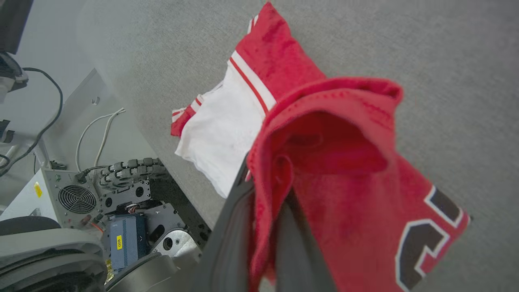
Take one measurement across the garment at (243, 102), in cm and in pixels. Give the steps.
Real size ~ 17.2 cm
Edges: (192, 162), (296, 41)
Size in the image = sqrt((296 - 192)**2 + (162 - 41)**2) = 160 px
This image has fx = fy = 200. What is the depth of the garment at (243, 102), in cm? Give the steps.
Distance = focal length * real size / size in the image = 200 * 17.2 / 160 = 21.5 cm
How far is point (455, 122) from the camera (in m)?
0.16
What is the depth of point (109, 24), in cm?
33.4
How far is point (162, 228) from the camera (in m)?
0.42
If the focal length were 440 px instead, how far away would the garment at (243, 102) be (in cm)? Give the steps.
Distance = focal length * real size / size in the image = 440 * 17.2 / 160 = 47.3 cm
